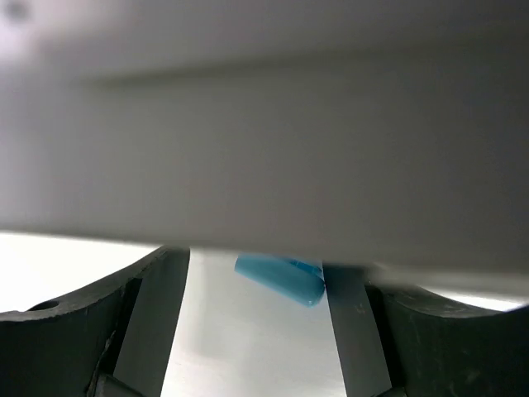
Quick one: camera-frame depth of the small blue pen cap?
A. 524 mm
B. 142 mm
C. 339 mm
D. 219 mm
B
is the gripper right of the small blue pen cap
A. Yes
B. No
B
